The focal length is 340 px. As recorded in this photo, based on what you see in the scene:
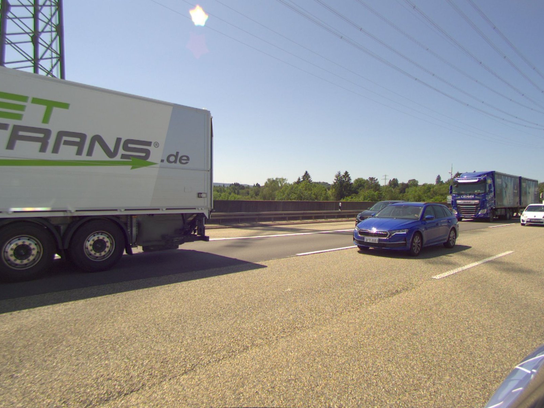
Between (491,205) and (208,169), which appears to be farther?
(491,205)

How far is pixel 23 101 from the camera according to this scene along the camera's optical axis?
18.9 ft

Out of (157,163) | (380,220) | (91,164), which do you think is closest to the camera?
(91,164)

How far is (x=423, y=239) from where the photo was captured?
31.9 ft

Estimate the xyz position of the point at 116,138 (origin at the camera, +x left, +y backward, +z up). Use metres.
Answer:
(3.25, -6.87, 1.31)

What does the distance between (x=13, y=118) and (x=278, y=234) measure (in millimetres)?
11011

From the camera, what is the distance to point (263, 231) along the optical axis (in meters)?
16.0

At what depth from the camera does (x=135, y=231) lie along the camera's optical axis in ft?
25.0

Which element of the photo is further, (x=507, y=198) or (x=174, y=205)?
(x=507, y=198)

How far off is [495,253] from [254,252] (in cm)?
692

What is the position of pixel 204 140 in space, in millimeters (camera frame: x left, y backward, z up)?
(1699, -8376, 1523)

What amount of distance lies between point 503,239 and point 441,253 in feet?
19.2

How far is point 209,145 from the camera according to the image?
853cm

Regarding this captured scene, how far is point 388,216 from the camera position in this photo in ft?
34.2

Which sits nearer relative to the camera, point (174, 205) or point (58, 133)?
point (58, 133)

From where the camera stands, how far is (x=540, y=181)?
38.4m

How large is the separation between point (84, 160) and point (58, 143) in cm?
53

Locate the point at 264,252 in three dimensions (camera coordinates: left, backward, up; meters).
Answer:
(0.22, -9.61, -1.33)

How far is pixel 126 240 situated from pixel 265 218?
13885 mm

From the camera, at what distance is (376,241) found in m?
9.56

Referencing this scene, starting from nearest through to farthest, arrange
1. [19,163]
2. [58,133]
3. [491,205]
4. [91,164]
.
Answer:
[19,163]
[58,133]
[91,164]
[491,205]

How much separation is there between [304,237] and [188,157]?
23.0 feet

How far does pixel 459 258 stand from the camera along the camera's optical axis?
9.12 meters
